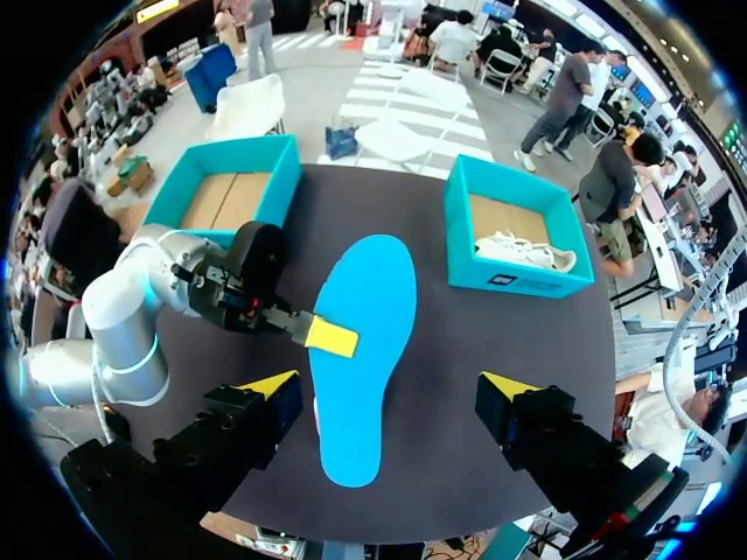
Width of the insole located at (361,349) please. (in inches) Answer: 2.9 inches
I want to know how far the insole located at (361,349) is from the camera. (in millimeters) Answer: 202 millimeters
